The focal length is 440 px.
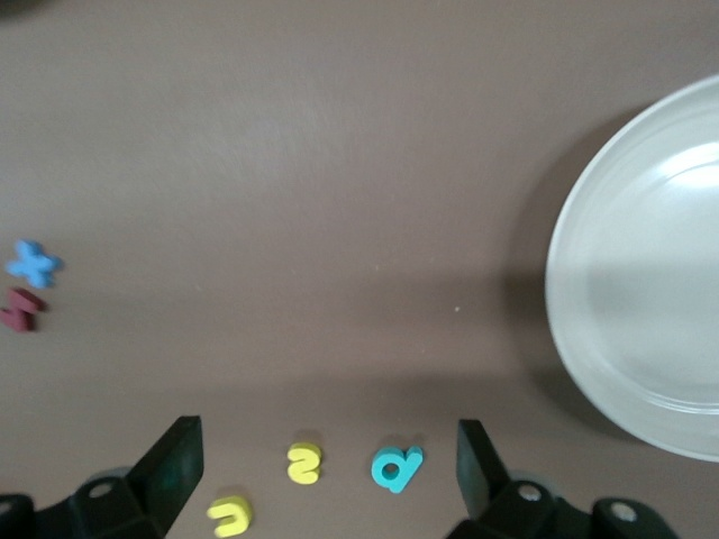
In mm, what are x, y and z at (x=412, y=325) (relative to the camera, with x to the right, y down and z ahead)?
(30, 32, 261)

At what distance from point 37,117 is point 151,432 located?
0.215m

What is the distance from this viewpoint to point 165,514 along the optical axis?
0.121 m

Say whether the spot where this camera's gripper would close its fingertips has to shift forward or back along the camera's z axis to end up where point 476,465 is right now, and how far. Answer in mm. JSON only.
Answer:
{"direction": "back", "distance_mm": 43}

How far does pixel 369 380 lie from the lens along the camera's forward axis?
0.269 meters

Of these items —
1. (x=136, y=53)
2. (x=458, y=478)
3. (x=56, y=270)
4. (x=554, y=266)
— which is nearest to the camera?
(x=458, y=478)

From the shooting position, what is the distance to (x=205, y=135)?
259 millimetres

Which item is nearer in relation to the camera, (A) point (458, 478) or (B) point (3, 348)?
(A) point (458, 478)

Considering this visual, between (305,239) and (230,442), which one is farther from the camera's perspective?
(230,442)

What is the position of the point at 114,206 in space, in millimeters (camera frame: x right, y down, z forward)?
(-156, -41, 271)

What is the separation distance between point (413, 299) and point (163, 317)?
0.524 feet

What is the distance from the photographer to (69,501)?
103 mm

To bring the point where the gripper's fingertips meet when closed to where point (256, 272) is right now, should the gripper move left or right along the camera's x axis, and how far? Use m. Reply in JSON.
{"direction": "left", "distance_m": 0.054}

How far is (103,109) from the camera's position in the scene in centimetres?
26.4

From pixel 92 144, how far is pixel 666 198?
334mm

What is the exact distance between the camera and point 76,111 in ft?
0.871

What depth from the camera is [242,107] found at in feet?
0.834

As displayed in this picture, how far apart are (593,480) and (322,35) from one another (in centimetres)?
30.7

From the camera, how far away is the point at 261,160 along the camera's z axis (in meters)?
0.257

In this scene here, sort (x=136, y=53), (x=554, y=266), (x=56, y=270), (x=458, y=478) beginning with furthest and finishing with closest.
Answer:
1. (x=56, y=270)
2. (x=136, y=53)
3. (x=554, y=266)
4. (x=458, y=478)

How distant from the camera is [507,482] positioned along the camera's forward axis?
112mm

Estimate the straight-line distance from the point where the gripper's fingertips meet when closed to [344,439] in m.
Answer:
0.122

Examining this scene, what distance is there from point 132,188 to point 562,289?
25.9 centimetres

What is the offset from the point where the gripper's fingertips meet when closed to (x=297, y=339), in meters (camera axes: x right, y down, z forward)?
(-0.030, -0.017, 0.106)

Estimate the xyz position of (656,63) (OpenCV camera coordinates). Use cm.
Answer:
(15.5, -10.9, 22.6)

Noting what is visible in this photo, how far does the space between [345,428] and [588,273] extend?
0.171 meters

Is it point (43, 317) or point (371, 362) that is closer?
point (371, 362)
